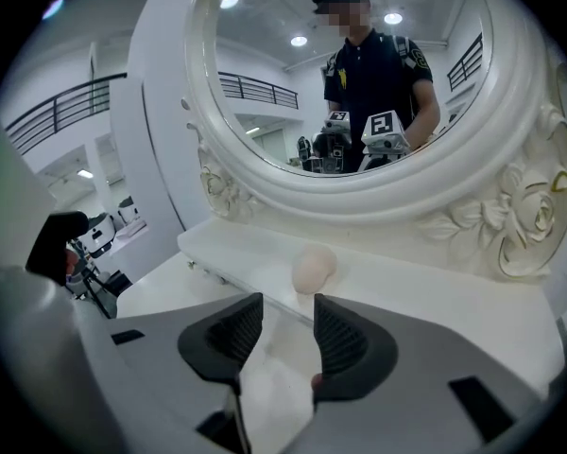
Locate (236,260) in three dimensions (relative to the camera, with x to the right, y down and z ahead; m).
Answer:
(-0.075, 0.054, 0.220)

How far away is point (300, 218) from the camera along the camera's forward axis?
0.696ft

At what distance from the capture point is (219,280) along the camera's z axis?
0.29 metres

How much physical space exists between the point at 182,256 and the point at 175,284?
0.13 metres

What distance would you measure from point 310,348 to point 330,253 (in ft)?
0.47

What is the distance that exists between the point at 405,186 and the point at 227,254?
0.26 metres

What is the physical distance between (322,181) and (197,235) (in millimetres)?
325

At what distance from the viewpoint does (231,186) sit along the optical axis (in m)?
0.29

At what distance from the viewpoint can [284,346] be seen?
171 millimetres

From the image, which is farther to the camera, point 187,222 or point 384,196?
point 187,222

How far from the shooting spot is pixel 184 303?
263 millimetres

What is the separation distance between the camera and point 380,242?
15.8cm

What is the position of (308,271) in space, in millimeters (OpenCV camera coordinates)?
(25, 45, 138)

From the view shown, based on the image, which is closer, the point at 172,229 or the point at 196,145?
the point at 196,145

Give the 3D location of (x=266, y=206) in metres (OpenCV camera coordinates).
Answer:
(-0.032, -0.037, 0.257)

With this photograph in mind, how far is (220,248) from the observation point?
0.26 meters

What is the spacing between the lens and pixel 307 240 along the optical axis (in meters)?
0.23

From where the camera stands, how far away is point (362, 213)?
5.52 inches

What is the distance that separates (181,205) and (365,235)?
1053mm

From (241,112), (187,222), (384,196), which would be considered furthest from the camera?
(241,112)

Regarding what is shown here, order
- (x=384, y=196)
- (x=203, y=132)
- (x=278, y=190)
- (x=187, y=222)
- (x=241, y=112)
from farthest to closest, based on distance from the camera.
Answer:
1. (x=241, y=112)
2. (x=187, y=222)
3. (x=203, y=132)
4. (x=278, y=190)
5. (x=384, y=196)

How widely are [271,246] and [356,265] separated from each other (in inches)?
5.30
